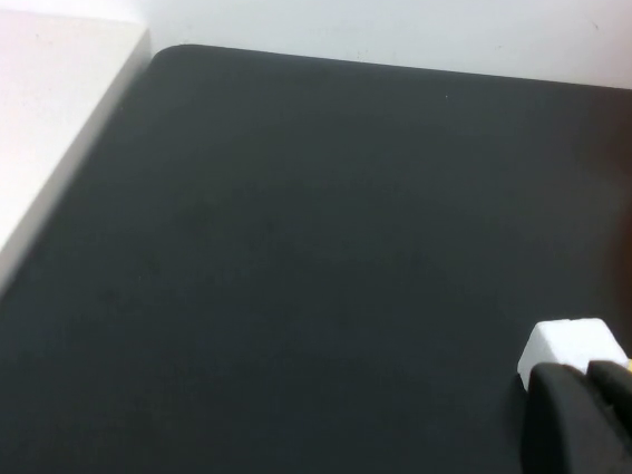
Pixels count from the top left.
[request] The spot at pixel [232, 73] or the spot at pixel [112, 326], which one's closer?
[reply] the spot at pixel [112, 326]
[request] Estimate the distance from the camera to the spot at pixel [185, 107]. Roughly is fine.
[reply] 0.48 meters
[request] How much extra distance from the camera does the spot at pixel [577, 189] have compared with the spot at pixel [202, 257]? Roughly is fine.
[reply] 0.07 meters
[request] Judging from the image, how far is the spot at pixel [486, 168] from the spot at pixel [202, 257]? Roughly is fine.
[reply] 0.20 meters
